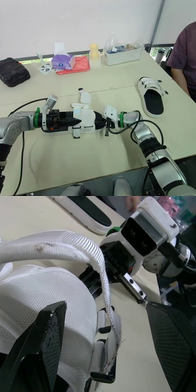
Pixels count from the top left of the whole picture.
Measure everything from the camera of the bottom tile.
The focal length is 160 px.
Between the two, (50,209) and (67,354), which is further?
(50,209)

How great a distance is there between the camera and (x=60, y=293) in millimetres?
121

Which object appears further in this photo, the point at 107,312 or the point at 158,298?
the point at 158,298

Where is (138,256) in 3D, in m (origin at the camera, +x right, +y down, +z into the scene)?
(0.051, -0.046, 0.201)

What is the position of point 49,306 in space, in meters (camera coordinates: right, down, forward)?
(-0.027, 0.007, 0.090)

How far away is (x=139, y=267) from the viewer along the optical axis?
22.0 cm

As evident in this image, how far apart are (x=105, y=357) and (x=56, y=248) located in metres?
0.072

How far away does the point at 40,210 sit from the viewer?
0.959ft

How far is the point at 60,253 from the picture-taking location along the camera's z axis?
6.9 cm

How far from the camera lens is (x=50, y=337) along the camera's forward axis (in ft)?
0.232

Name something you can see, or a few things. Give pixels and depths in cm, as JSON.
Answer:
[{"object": "loose white strap", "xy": [63, 247], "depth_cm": 7.0}]

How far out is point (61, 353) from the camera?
0.096 m

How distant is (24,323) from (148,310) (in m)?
0.077

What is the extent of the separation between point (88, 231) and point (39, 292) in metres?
0.283

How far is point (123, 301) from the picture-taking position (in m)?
0.269

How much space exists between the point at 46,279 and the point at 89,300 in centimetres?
4.4

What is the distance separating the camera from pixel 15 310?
0.095 metres
